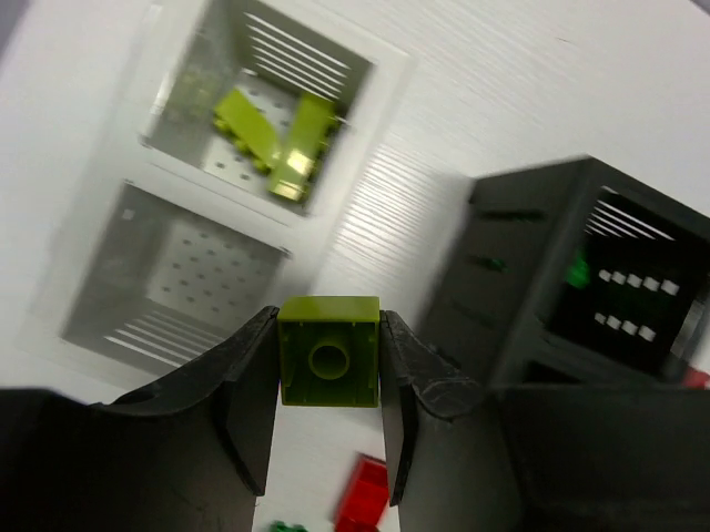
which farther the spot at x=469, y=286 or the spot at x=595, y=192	spot at x=469, y=286
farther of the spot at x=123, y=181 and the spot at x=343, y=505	spot at x=343, y=505
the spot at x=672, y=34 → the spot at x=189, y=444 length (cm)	45.0
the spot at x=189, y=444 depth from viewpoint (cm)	6.1
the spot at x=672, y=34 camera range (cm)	34.2
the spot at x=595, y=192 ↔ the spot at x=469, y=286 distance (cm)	9.1
